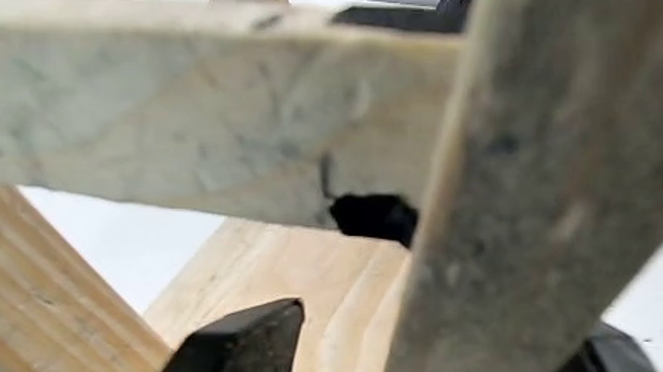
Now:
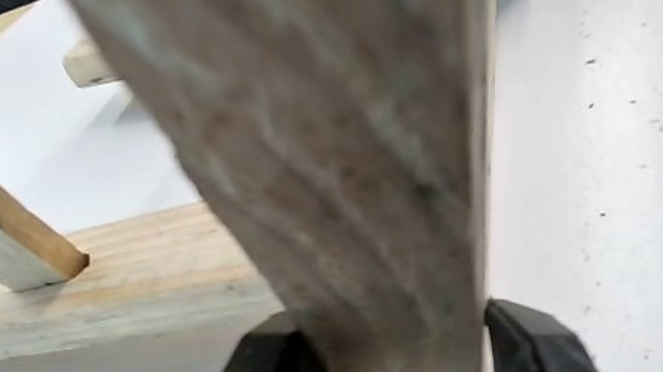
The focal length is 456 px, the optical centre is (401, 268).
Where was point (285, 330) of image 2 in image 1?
on the gripper
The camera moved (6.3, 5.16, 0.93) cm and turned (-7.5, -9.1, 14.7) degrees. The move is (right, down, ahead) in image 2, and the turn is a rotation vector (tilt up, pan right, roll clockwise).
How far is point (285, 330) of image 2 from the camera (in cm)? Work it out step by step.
Same point in image 1: it moves with the camera, so can't triangulate
Depth by eye ≈ 7.6 cm
